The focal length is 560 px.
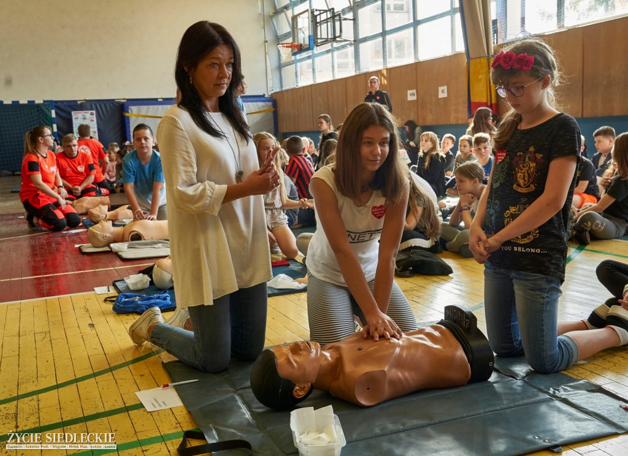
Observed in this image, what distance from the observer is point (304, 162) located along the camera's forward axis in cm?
752

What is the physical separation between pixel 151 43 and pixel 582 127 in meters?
13.7

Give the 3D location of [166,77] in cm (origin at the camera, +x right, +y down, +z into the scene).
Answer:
(-478, -488, 1820)

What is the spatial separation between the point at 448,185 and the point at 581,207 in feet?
6.35

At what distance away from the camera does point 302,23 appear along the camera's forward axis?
16531mm

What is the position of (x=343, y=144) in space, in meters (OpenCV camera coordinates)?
(0.14, -0.39, 2.63)

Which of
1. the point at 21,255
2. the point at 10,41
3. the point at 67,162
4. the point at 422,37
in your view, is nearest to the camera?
the point at 21,255

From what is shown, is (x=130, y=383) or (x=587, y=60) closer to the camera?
(x=130, y=383)

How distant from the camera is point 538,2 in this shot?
31.0ft

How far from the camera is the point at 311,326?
2.75 m

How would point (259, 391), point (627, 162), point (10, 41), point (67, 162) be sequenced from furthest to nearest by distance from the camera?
point (10, 41) > point (67, 162) > point (627, 162) > point (259, 391)

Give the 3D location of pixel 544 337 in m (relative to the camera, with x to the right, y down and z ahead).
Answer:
(1.04, 0.49, 2.54)

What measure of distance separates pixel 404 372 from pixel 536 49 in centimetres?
151

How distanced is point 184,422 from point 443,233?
3.94m

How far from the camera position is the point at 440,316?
366 cm

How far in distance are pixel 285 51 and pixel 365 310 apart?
1694 centimetres

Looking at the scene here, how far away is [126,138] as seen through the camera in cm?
1766

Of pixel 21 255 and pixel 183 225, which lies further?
pixel 21 255

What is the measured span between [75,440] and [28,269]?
3996 mm

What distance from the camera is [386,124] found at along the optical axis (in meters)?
2.58

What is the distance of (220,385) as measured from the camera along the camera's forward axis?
2682 mm

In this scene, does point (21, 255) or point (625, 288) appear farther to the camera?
point (21, 255)

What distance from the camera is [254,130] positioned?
19328 mm
